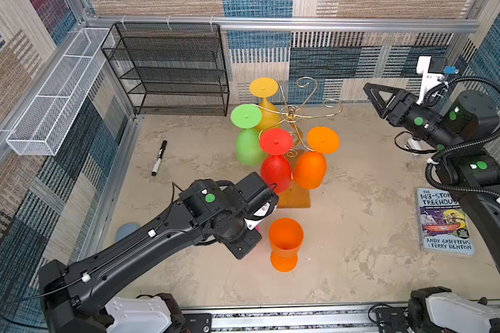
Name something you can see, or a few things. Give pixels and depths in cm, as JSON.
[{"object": "dark orange plastic wine glass", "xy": [286, 236], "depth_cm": 79.6}, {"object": "yellow plastic wine glass", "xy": [265, 87], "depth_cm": 80.2}, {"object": "green plastic wine glass", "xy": [246, 117], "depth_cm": 74.2}, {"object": "black mesh shelf rack", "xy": [149, 60], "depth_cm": 109.1}]
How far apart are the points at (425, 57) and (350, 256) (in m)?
0.568
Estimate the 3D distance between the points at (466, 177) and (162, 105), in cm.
108.3
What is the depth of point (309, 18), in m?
0.991
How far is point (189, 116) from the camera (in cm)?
120.7
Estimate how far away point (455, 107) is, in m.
0.500
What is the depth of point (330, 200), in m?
0.971
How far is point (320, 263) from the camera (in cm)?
85.6
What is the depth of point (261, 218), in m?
0.591
